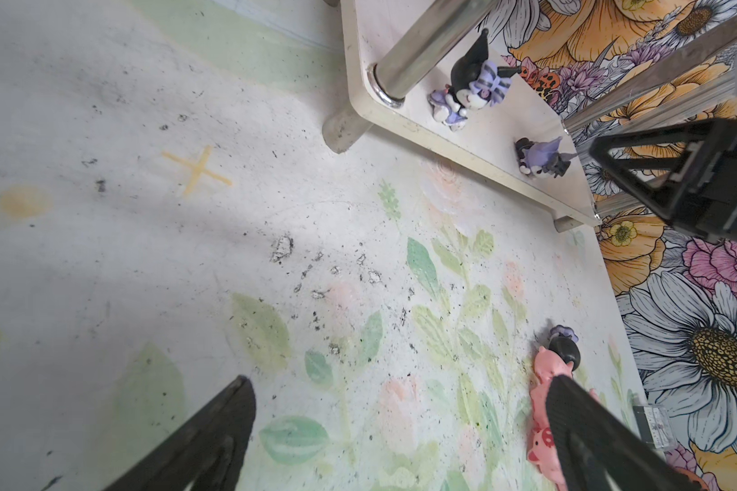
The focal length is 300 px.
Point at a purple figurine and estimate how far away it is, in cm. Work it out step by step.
Position in the image: (478, 86)
Edges: (452, 67), (496, 104)
Span in pixels = sqrt((496 - 452)**2 + (104 - 67)**2) = 57 px
Physical span ~ 4.0 cm
Depth = focal length * physical span / span in pixels = 300 * 4.0 / 57 = 21.1 cm
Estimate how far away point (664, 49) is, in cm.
62.7
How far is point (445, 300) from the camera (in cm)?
27.1
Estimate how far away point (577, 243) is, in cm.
60.9
